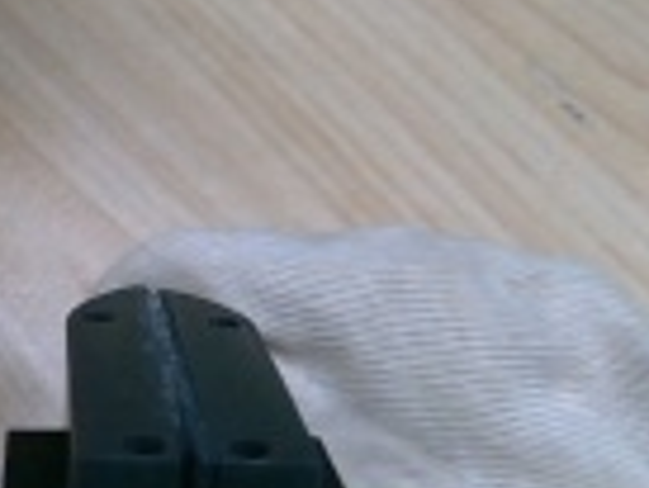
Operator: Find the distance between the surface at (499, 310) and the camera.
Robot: Depth: 13.9cm.
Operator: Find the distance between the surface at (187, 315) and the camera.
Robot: Depth: 10.3cm.
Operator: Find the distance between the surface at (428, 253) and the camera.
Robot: Depth: 14.7cm.
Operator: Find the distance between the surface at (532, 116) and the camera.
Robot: Depth: 21.2cm.
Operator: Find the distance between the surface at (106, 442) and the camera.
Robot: Depth: 7.8cm.
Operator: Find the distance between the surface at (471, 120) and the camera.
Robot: Depth: 20.5cm.
